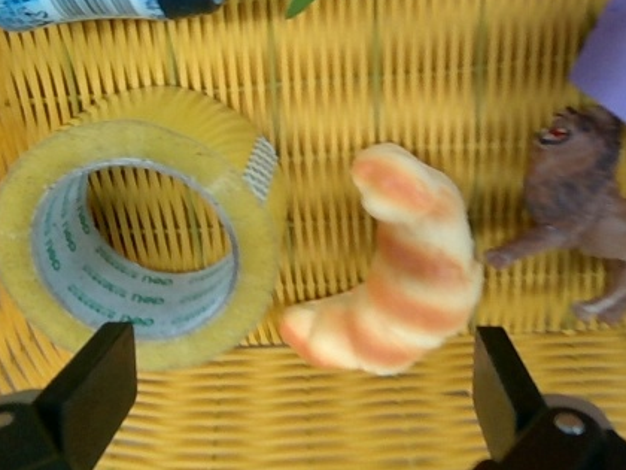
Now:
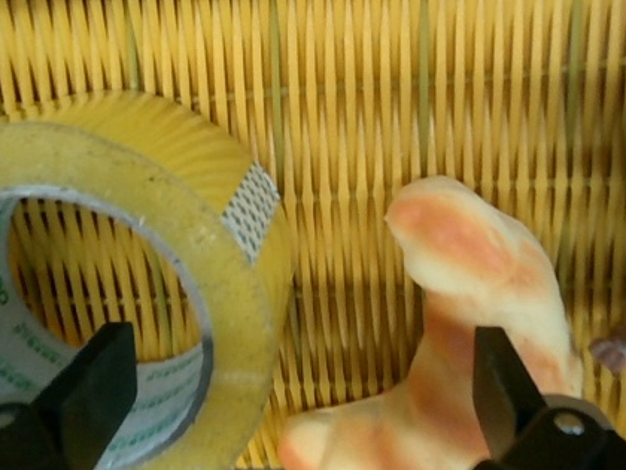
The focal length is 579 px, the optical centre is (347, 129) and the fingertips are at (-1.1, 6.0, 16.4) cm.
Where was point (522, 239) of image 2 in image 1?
[440, 185]
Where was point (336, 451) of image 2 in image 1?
[319, 326]
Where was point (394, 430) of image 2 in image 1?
[357, 311]
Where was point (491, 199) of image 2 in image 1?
[424, 157]
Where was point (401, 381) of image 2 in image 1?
[363, 279]
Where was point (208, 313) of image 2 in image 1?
[236, 236]
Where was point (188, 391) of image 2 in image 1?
[220, 287]
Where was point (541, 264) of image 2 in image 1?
[453, 202]
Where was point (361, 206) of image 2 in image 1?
[334, 163]
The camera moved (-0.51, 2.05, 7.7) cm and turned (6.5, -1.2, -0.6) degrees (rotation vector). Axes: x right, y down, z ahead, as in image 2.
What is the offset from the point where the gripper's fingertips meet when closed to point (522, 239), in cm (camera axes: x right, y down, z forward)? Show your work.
In image 1: (440, 185)
Lens distortion: small
Corrected for the turn = (440, 185) rotated by (-6.5, 1.2, 0.6) degrees = (453, 254)
Disparity in x = 453 − 522 = -69 px
Pixels from centre = 453 − 347 = 106 px
Depth = (focal length × move right − pixels from centre × move ahead) ÷ disparity = (579 × (-0.51) − 106 × 7.7) ÷ (-69) = (-295.29 − 816.2) ÷ (-69) = -1111.49 ÷ (-69) = 16.1 cm
Right of the camera = (x − centre x) × depth ÷ focal length = (522 − 347) × 16.1 ÷ 579 = 4.9 cm
Down from the camera = (y − centre y) × depth ÷ focal length = (239 − 129) × 16.1 ÷ 579 = 3.1 cm
Offset = (right, down, depth) − fingertips = (4.9, 3.1, 16.1) − (-1.1, 6.0, 16.4) = (6.0, -2.9, -0.3) cm
Between the fingers? no
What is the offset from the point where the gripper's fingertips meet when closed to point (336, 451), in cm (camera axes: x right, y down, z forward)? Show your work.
In image 1: (319, 326)
Lens distortion: small
Corrected for the turn = (319, 326) rotated by (-6.5, 1.2, 0.6) degrees = (328, 402)
Disparity in y = 402 − 451 = -49 px
Pixels from centre = 402 − 129 = 273 px
Depth = (focal length × move down − pixels from centre × move ahead) ÷ disparity = (579 × 2.05 − 273 × 7.7) ÷ (-49) = (1186.95 − 2102.1) ÷ (-49) = -915.15 ÷ (-49) = 18.7 cm
Right of the camera ≈ -0.4 cm
Down from the camera ≈ 10.6 cm
Offset = (right, down, depth) − fingertips = (-0.4, 10.6, 18.7) − (-1.1, 6.0, 16.4) = (0.7, 4.6, 2.3) cm
Between the fingers? no
